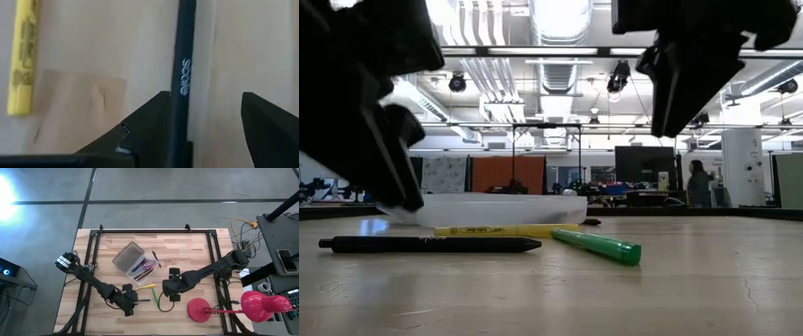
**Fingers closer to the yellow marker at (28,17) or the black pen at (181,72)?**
The black pen.

